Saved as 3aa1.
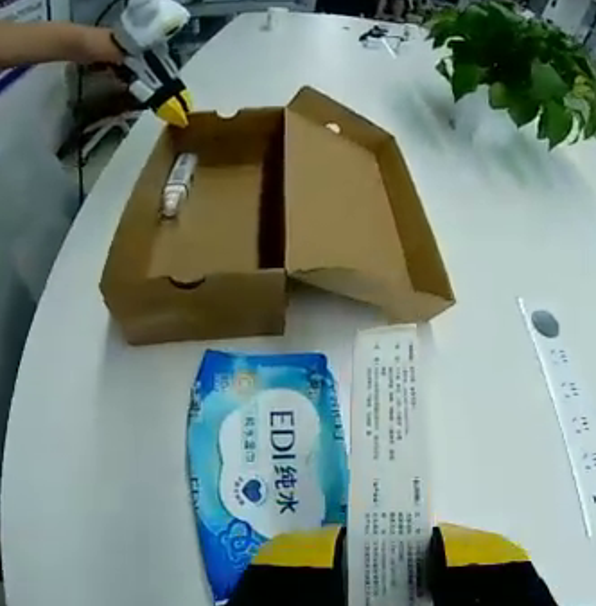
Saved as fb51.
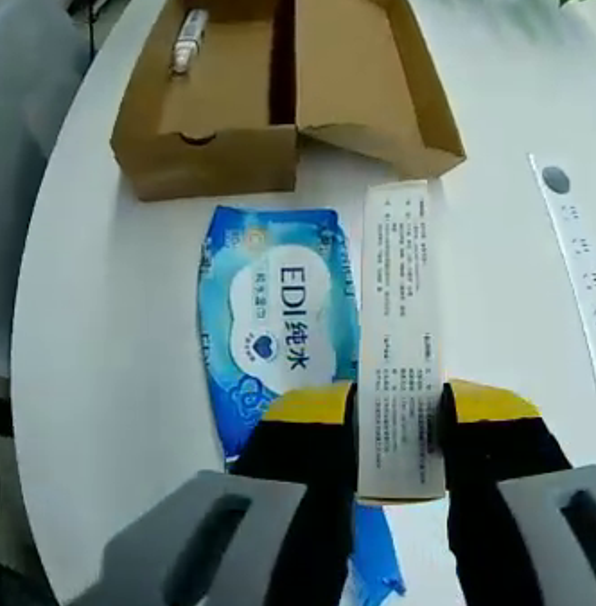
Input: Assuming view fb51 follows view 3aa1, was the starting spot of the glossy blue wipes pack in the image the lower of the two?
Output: yes
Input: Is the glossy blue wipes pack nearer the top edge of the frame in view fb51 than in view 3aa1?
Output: yes
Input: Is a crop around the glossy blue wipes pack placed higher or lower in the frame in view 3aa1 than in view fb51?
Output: lower
